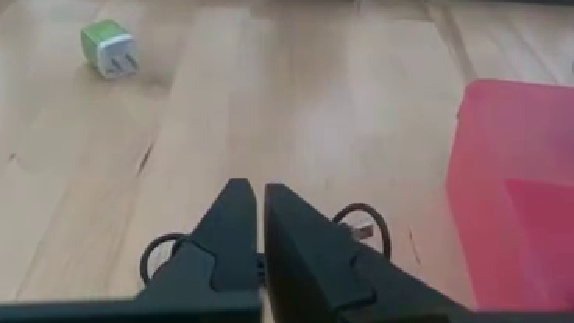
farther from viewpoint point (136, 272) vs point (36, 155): Point (36, 155)
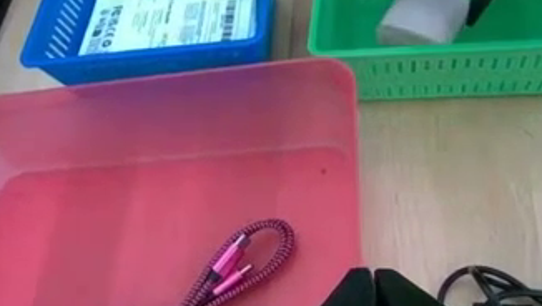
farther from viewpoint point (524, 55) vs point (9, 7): Point (9, 7)
